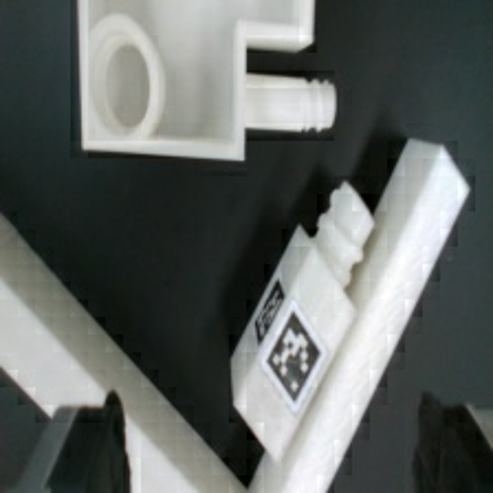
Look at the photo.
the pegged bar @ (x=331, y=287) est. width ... 5 centimetres
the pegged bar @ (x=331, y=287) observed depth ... 17 centimetres
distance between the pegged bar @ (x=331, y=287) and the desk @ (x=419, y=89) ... 9 centimetres
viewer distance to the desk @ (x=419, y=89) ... 20 centimetres
